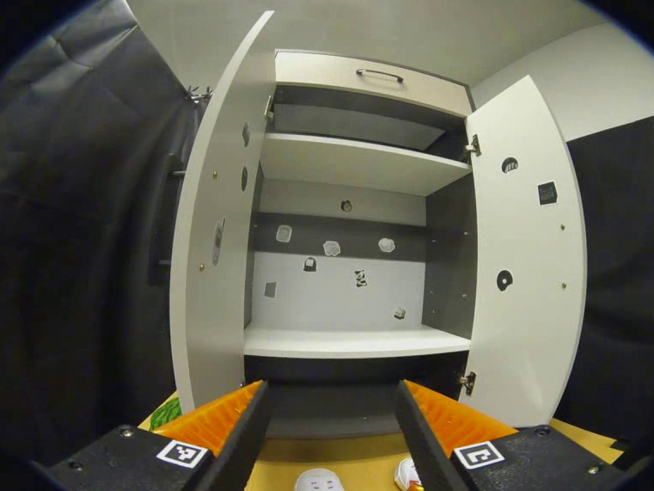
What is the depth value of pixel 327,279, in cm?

77.9

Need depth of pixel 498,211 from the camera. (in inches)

18.9

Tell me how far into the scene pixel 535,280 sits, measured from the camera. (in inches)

14.2

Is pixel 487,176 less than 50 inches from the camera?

Yes.

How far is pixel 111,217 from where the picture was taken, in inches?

23.5

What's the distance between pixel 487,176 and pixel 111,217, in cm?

96.9

